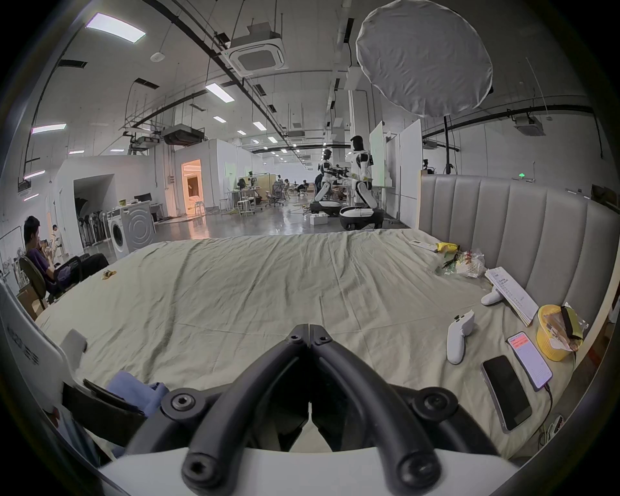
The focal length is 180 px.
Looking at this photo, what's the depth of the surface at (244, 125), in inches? 247.2in
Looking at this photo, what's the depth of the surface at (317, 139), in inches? 270.9in
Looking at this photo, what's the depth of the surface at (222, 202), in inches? 245.7in
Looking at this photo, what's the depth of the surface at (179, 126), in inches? 171.8in
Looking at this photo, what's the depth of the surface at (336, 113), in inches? 234.0in
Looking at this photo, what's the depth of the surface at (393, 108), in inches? 200.9in
